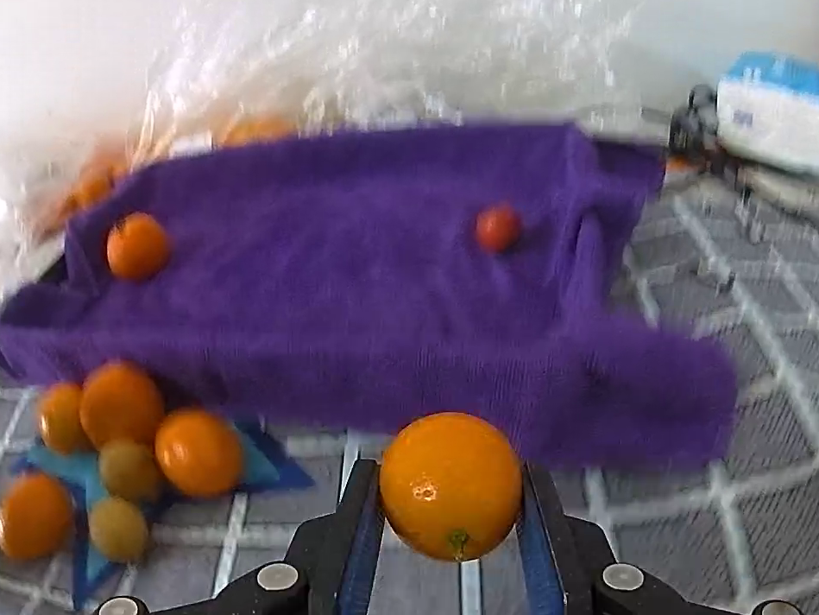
Query: is the orange at <450, 472> over 1.5 centimeters wide
Result: Yes.
Query: what depth is the orange at <450, 472> at
Result: 10.3 centimeters.
Query: How far from the orange at <450, 472> is the purple towel at <331, 288>?
Result: 17.4 centimeters.
Query: From this vantage point, how far off is the small red fruit at <499, 226>?
Result: 25.4 centimeters.
Query: The blue-white tissue pack at <772, 98> and the small red fruit at <499, 226>: distance?
Result: 24.0 centimeters.
